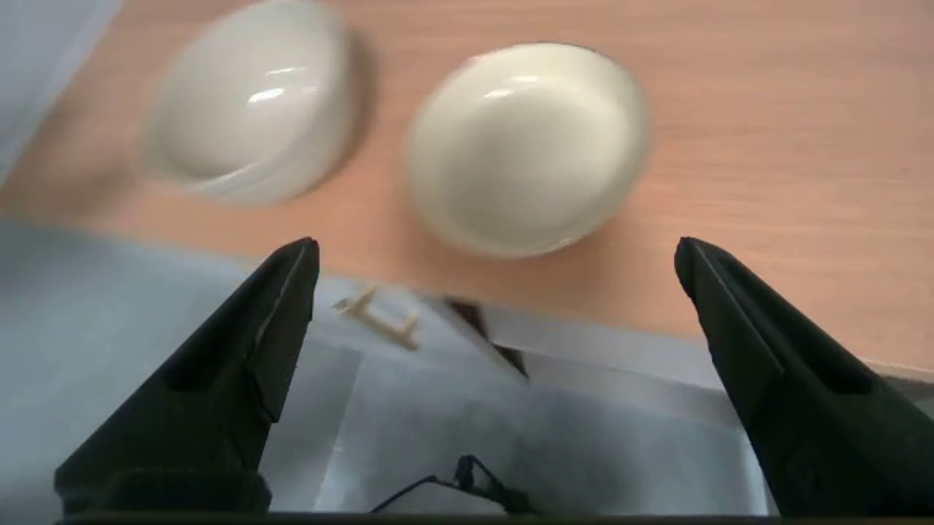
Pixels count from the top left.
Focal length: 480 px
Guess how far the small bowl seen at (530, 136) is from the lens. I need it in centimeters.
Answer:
33.6 centimetres
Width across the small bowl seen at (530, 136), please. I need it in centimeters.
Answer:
15.4 centimetres
